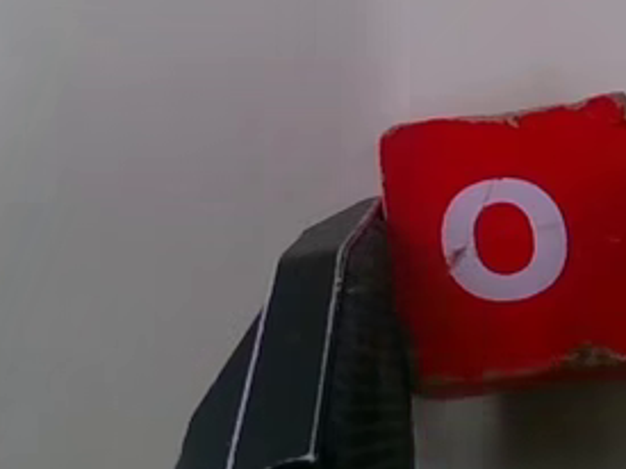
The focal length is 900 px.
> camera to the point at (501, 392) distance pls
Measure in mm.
94 mm
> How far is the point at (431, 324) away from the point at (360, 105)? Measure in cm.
3.2 cm
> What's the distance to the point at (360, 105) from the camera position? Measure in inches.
4.5 in
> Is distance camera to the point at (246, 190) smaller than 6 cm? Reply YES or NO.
NO
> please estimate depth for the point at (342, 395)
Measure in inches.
2.8 in
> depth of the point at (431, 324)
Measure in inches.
3.8 in
